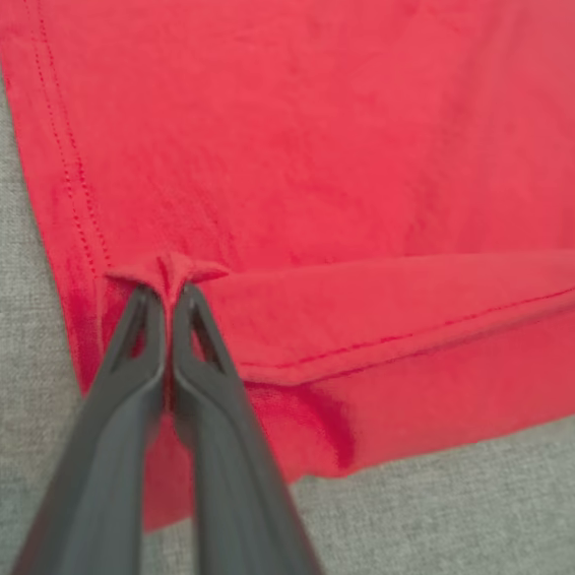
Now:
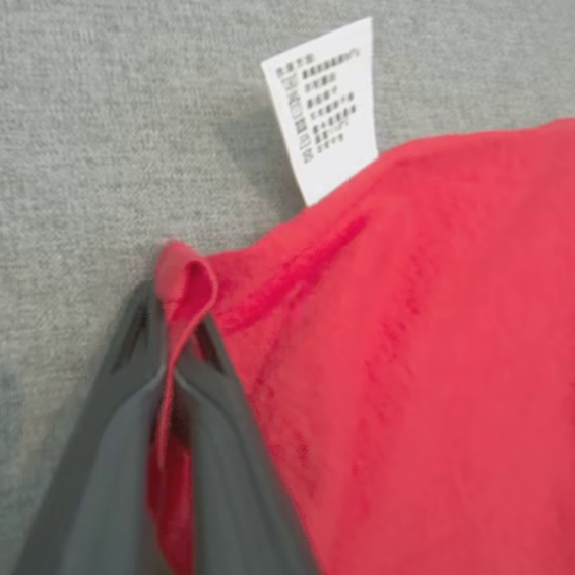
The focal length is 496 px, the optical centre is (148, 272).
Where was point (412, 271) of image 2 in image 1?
[387, 205]
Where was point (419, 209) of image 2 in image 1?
[392, 165]
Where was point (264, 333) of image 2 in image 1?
[271, 233]
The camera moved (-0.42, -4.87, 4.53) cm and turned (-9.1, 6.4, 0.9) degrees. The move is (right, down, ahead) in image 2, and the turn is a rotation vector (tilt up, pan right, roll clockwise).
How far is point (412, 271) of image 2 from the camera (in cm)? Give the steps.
In image 1: (387, 205)
Lens distortion: small
Without the rotation = (387, 205) rotated by (9.1, -6.4, -0.9) degrees = (327, 124)
Shift in y = 124 − 271 = -147 px
Pixels from centre = 124 − 272 = -148 px
Depth = (focal length × move down − pixels from centre × move ahead) ÷ shift = (496 × (-4.87) − (-148) × 4.53) ÷ (-147) = (-2415.52 − (-670.44)) ÷ (-147) = -1745.08 ÷ (-147) = 11.9 cm
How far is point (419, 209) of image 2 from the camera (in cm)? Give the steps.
In image 1: (392, 165)
Lens distortion: small
Without the rotation = (392, 165) rotated by (9.1, -6.4, -0.9) degrees = (334, 83)
Shift in y = 83 − 209 = -126 px
Pixels from centre = 83 − 272 = -189 px
Depth = (focal length × move down − pixels from centre × move ahead) ÷ shift = (496 × (-4.87) − (-189) × 4.53) ÷ (-126) = (-2415.52 − (-856.17)) ÷ (-126) = -1559.35 ÷ (-126) = 12.4 cm
